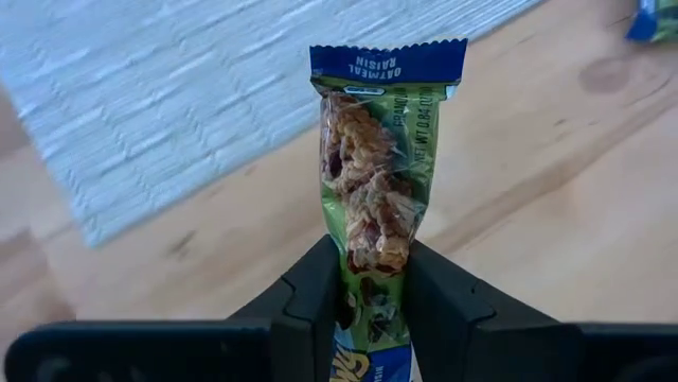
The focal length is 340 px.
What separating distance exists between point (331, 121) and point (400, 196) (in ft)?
0.088

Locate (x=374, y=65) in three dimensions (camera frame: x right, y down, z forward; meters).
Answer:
(0.008, -0.032, 0.085)

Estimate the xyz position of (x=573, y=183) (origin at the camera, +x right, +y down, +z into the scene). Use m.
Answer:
(0.108, -0.005, 0.158)

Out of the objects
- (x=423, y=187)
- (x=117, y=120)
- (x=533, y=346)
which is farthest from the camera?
(x=117, y=120)

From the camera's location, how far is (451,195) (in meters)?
0.154

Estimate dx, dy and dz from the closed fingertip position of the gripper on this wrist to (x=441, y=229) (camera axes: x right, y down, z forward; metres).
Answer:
(0.034, -0.003, 0.043)

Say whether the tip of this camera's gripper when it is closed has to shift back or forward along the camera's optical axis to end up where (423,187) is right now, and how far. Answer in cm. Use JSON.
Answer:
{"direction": "back", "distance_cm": 2.2}

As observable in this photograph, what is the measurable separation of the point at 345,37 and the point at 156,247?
0.124 metres

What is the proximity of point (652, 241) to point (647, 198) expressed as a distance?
2.0cm

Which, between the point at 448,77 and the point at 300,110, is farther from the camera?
the point at 300,110

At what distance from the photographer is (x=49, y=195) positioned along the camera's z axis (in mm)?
142

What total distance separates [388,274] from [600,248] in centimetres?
12.9

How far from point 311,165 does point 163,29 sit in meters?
0.090

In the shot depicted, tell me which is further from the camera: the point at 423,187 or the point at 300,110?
the point at 300,110

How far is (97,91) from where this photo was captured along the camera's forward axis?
14.7 centimetres

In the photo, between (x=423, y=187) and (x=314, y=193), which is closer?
(x=423, y=187)

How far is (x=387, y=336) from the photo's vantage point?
0.292 feet

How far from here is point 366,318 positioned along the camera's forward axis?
88 millimetres

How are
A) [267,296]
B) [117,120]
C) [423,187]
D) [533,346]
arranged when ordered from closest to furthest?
[533,346] < [267,296] < [423,187] < [117,120]

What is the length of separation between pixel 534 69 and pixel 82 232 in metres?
0.215

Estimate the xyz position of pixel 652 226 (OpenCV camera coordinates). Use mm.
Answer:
(146, 15, 159)

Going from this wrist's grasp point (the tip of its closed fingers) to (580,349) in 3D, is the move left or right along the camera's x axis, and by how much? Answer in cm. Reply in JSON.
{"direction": "right", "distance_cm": 1.6}

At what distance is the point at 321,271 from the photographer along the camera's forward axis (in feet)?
0.261

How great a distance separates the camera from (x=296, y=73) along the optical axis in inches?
6.07

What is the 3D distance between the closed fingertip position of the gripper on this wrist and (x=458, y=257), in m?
0.060

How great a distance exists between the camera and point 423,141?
0.087 metres

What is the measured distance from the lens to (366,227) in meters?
0.086
